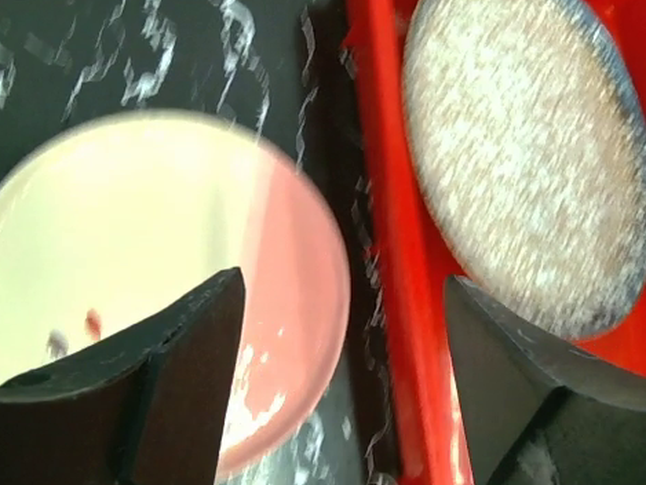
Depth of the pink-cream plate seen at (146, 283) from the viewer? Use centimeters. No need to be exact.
32
